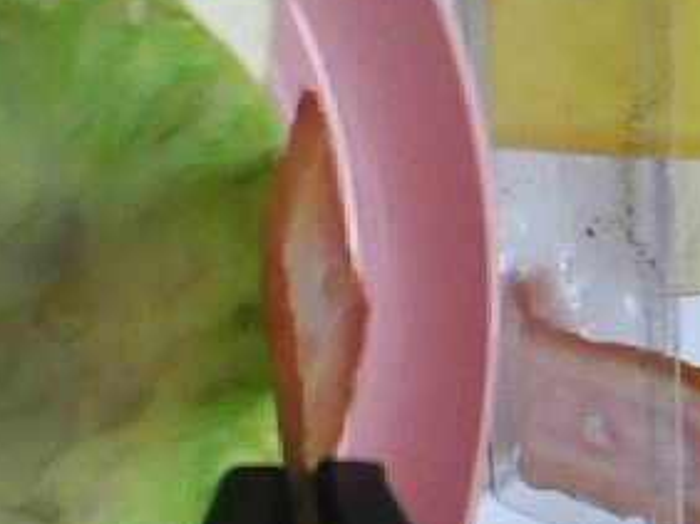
From the viewpoint of this photo, the spot at (85, 366) is 6.1 in away.
In this photo, of the spot at (93, 182) and the spot at (465, 212), the more distant one is the spot at (465, 212).
Looking through the camera, the spot at (107, 262) is about 6.2 in away.
Measured from the camera, the closer of the spot at (671, 192) and the spot at (13, 403) is the spot at (13, 403).
The estimated depth of the spot at (75, 487) from the camera is 6.1 in.
